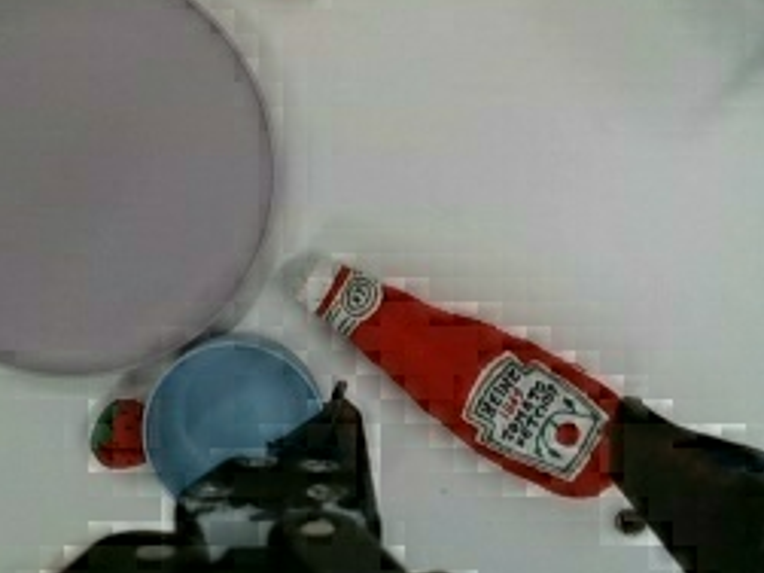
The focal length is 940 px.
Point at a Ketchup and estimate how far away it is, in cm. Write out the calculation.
Location: (525, 406)
Opposite edges: (438, 414), (483, 324)
Apparent size = √((483 − 438)² + (414 − 324)²) = 101 px
Actual size ≈ 5.7 cm
Depth = focal length × actual size ÷ apparent size = 940 × 5.7 ÷ 101 = 53.0 cm
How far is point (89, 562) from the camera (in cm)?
10.3
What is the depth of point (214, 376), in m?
0.536
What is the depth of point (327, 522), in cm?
11.3
